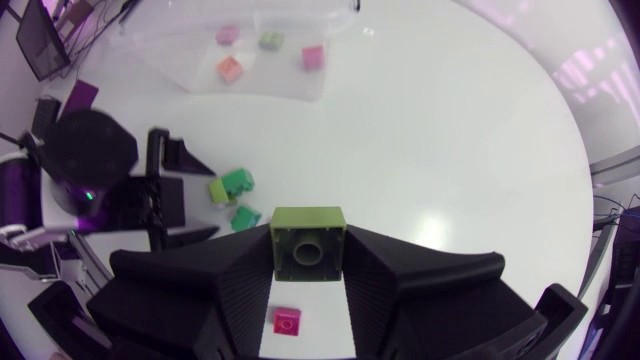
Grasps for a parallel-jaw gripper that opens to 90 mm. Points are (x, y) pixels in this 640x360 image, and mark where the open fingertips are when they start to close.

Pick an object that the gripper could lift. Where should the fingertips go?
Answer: [[268, 316], [309, 322]]

